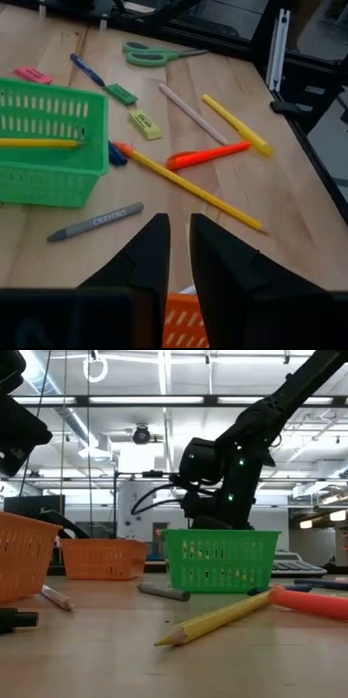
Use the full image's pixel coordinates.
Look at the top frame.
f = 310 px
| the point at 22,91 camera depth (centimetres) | 27.9 |
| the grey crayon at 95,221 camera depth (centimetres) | 25.6 |
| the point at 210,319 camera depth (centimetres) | 8.3 |
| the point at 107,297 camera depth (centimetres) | 3.4 |
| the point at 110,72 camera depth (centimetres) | 45.3 |
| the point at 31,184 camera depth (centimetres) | 22.6 |
